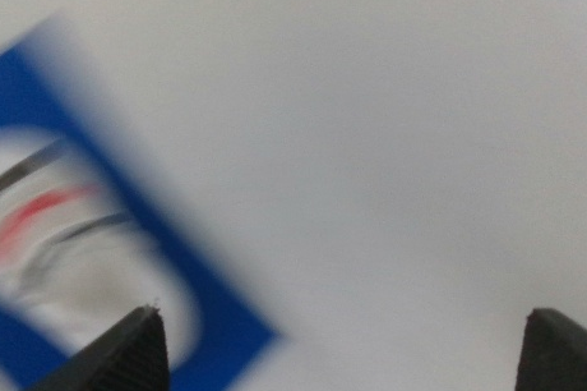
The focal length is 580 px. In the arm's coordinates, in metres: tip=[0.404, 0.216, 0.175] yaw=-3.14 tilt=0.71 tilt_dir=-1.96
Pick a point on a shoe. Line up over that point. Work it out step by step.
Shoe: at (37, 234)
Going straight down, the gripper lands at: (208, 375)
Gap right in the image ≈ -0.082 m
Gap up in the image ≈ 0.059 m
Image right, in the arm's axes = (cos(yaw), sin(yaw)) = (cos(-3.14), sin(-3.14)) = (-1.000, -0.002)
Image up, in the arm's axes = (-sin(yaw), cos(yaw)) = (0.002, -1.000)
Move = gap right × image right + gap up × image up = -0.082 × (-1.000, -0.002) + 0.059 × (0.002, -1.000) = (0.082, -0.059) m
New position = tip + move = (0.404, 0.216) + (0.082, -0.059) = (0.486, 0.157) m
Distance to move = √(0.082² + (-0.059)²) = 0.101 m
Lined up before the move (within 0.02 m)? 0.101 ≥ 0.02, so no
